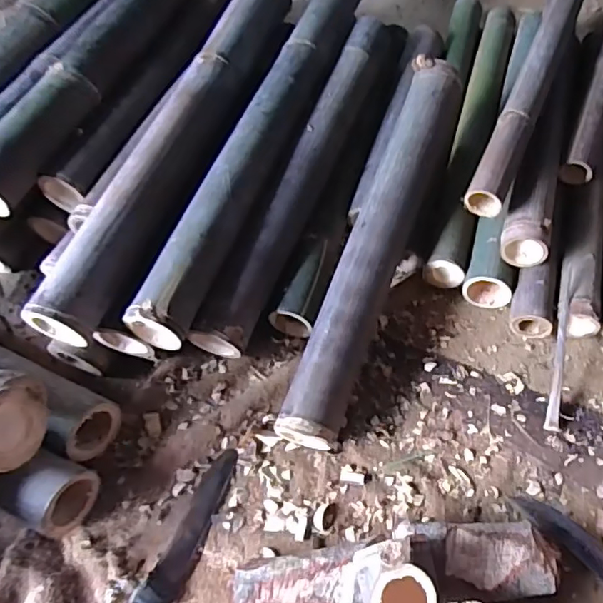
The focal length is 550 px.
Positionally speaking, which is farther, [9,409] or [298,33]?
[298,33]

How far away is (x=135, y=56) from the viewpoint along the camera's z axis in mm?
938

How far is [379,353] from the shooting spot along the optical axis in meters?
0.744

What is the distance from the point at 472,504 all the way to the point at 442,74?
601mm

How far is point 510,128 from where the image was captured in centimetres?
71.6

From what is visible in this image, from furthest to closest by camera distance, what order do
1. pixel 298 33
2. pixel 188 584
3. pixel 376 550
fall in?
pixel 298 33 → pixel 188 584 → pixel 376 550

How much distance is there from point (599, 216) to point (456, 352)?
29.6 cm

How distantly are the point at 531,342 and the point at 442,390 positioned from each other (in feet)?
0.469

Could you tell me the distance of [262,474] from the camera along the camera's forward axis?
0.681 m

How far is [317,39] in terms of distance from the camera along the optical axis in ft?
2.892

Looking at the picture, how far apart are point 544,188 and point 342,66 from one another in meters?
0.386

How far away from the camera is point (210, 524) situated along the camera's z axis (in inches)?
25.89

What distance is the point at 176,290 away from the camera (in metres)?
0.678

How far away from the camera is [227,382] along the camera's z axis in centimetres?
75.2

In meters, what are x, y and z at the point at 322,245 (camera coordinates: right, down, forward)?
(0.035, -0.078, 0.786)

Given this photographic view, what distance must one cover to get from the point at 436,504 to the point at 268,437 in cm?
22.5

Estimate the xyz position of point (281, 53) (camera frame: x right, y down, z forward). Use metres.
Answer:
(-0.024, -0.378, 0.870)

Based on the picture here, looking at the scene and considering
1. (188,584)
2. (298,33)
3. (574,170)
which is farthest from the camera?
(298,33)

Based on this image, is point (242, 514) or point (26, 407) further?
point (242, 514)

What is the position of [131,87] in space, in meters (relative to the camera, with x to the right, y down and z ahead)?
(-0.252, -0.328, 0.912)

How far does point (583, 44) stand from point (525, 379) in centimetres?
67.0

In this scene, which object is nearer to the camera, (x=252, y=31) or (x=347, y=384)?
(x=347, y=384)

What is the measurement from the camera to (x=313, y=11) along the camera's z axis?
2.993ft
